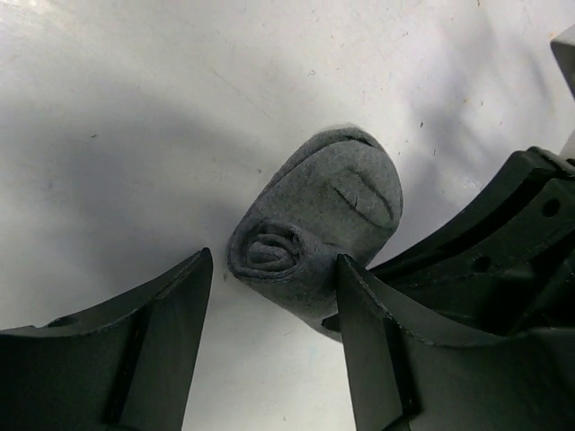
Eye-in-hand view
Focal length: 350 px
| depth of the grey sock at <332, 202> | 17.2cm |
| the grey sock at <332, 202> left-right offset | Right by 2.8cm |
